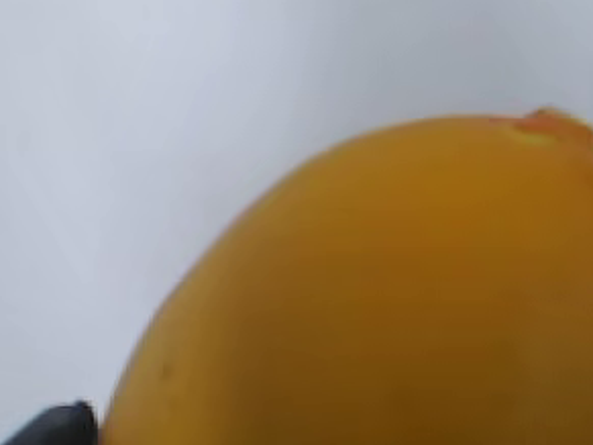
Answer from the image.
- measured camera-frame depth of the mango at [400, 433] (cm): 8.7
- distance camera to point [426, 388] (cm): 8.8
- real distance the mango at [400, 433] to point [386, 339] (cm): 0.8
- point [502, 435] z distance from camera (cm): 8.7
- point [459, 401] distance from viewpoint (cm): 8.7
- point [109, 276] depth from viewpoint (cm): 25.1
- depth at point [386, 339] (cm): 8.9
